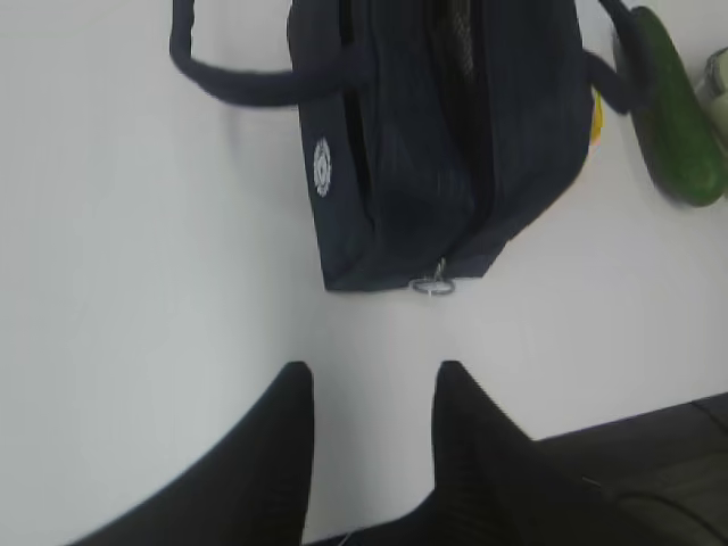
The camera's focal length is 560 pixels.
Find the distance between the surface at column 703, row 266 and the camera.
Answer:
38.6 centimetres
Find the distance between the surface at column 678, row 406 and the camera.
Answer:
36.2 centimetres
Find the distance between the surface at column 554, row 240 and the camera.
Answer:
37.2 centimetres
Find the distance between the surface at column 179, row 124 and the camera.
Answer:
35.4 centimetres
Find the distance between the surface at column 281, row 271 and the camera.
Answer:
34.1 centimetres
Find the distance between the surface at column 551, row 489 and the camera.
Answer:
7.4 centimetres
